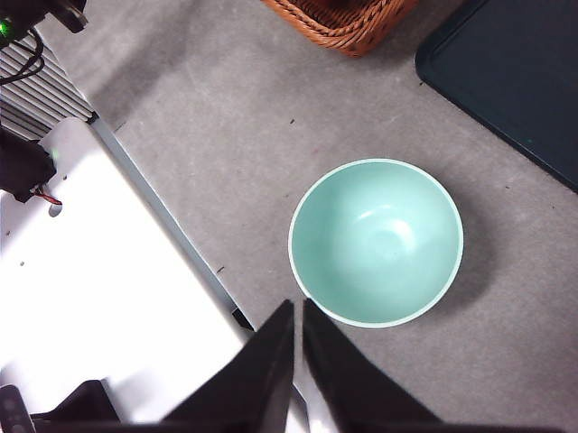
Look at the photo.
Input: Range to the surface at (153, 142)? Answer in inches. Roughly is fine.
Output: Relative to the camera, the surface at (153, 142) sits at a depth of 17 inches.
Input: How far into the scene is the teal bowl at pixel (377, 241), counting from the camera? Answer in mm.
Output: The teal bowl at pixel (377, 241) is at a depth of 328 millimetres.
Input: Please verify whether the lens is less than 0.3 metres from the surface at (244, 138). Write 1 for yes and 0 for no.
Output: 0
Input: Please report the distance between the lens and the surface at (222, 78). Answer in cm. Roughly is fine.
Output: The camera is separated from the surface at (222, 78) by 44 centimetres.
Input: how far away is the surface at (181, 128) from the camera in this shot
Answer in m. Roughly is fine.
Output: The surface at (181, 128) sits 0.43 metres from the camera.
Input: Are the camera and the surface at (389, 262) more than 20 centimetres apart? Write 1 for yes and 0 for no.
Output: 1
